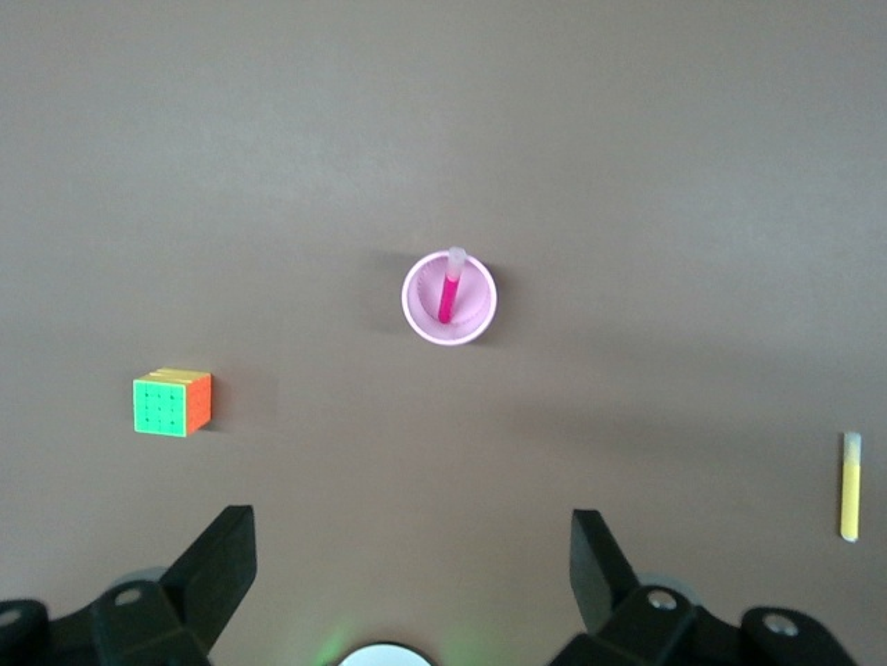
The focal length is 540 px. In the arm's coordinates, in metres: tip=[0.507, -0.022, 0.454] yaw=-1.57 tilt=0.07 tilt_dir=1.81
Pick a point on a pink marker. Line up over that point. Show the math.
Pink marker: pixel (458, 253)
Where the gripper would land: (467, 350)
Error right in the picture: about -0.004 m
Error up in the picture: about 0.105 m
Picture right, in the arm's axes = (cos(yaw), sin(yaw)) = (cos(-1.57), sin(-1.57)) = (0.001, -1.000)
Picture up, in the arm's axes = (-sin(yaw), cos(yaw)) = (1.000, 0.001)
Move = error right * picture right + error up * picture up = -0.004 * (0.001, -1.000) + 0.105 * (1.000, 0.001) = (0.105, 0.004) m
New position = tip + move = (0.507, -0.022) + (0.105, 0.004) = (0.612, -0.018) m
Length of the move = sqrt(0.105^2 + 0.004^2) = 0.105 m
Lined up before the move (within 0.02 m)? 0.105 >= 0.02, so no
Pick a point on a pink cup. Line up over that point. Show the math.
Pink cup: pixel (420, 319)
Where the gripper would land: (467, 350)
Error right in the picture: about -0.045 m
Error up in the picture: about 0.040 m
Picture right, in the arm's axes = (cos(yaw), sin(yaw)) = (cos(-1.57), sin(-1.57)) = (0.001, -1.000)
Picture up, in the arm's axes = (-sin(yaw), cos(yaw)) = (1.000, 0.001)
Move = error right * picture right + error up * picture up = -0.045 * (0.001, -1.000) + 0.040 * (1.000, 0.001) = (0.040, 0.045) m
New position = tip + move = (0.507, -0.022) + (0.040, 0.045) = (0.547, 0.023) m
Length of the move = sqrt(0.040^2 + 0.045^2) = 0.060 m
Lined up before the move (within 0.02 m)? 0.060 >= 0.02, so no
